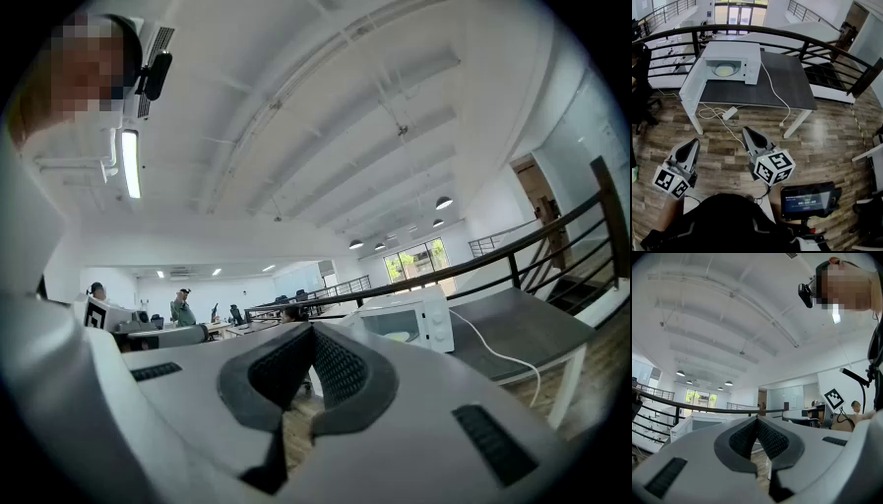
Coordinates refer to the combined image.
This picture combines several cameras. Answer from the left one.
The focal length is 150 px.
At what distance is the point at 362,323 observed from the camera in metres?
0.810

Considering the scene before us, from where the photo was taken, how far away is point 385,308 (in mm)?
723

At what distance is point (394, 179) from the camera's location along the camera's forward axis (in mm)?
4547

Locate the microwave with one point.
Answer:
[408, 321]
